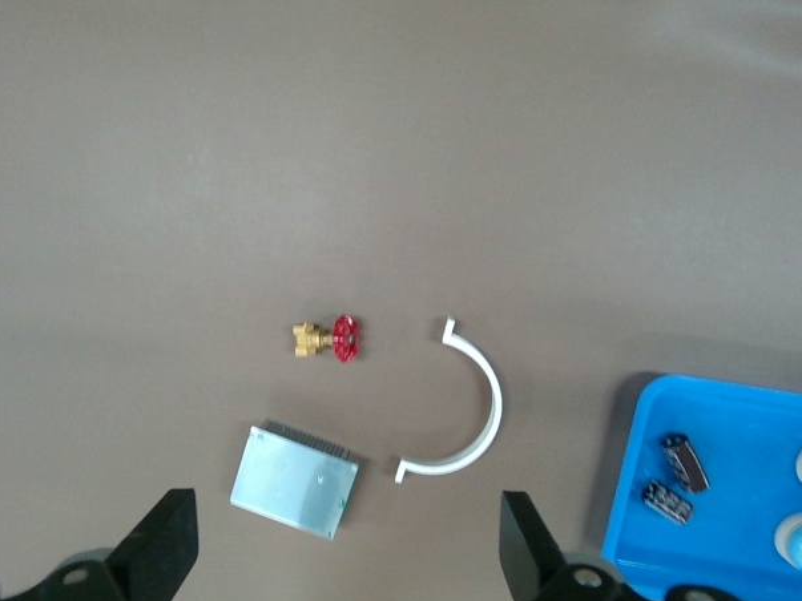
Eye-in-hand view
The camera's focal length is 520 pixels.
jaw tip to the red valve distance	40 centimetres
the white curved clip ahead of fingertips along the tool axis	41 centimetres
lateral gap from the fingertips to the white curved clip	Right: 11 centimetres
